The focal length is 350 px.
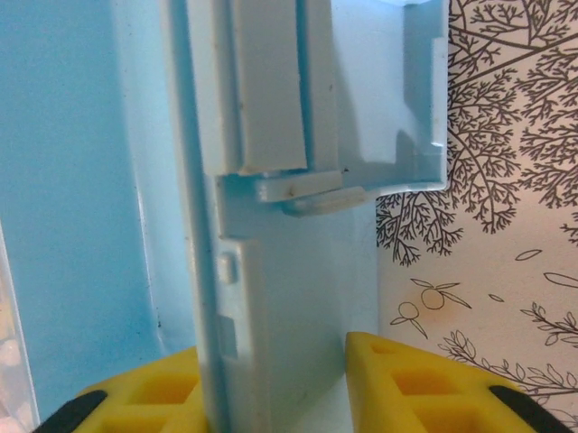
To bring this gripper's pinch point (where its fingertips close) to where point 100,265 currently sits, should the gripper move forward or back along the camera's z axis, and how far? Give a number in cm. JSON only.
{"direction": "forward", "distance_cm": 7.4}

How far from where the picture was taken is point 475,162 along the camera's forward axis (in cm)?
9.2

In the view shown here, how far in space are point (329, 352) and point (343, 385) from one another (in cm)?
1.4

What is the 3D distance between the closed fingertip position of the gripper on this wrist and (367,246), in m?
0.036

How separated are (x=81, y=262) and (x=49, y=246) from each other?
0.049 ft

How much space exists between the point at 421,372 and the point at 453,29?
0.083 meters

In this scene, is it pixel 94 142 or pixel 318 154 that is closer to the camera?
pixel 318 154

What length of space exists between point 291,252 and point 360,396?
3.6 cm

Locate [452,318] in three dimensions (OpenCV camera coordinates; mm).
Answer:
(47, 30, 102)

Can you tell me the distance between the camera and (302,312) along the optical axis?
75mm

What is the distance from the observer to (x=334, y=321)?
0.088m

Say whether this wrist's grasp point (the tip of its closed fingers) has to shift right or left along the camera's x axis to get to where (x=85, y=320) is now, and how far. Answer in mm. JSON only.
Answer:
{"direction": "left", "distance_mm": 97}

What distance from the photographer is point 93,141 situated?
0.162 m

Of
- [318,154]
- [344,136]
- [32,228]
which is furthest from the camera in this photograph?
[32,228]

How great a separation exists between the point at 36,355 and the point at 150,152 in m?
0.103

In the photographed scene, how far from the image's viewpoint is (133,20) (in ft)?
0.540

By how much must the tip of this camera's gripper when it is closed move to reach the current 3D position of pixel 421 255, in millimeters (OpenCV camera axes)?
(37, -24, 12)

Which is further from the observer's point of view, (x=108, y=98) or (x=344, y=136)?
(x=108, y=98)

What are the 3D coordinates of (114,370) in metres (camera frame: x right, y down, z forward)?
(-0.087, 0.076, 0.171)

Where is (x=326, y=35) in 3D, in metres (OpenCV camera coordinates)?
(0.006, -0.032, 0.062)

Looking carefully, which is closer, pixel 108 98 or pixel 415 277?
pixel 415 277

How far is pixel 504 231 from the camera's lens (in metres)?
0.090

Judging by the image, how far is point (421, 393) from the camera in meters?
0.070

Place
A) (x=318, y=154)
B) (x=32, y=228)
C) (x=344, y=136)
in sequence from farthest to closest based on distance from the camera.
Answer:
(x=32, y=228) → (x=344, y=136) → (x=318, y=154)

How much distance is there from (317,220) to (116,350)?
0.147 m

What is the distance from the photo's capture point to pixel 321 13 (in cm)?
6.0

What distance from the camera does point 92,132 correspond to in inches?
6.36
